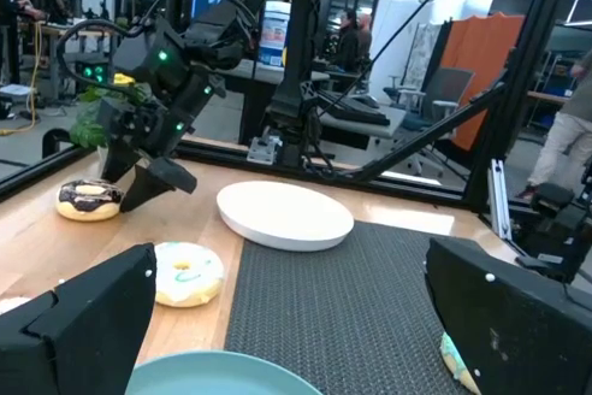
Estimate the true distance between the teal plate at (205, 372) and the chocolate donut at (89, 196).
My estimate is 292 mm.
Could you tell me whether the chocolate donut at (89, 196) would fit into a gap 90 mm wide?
yes
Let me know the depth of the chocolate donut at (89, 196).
The depth is 487 mm.
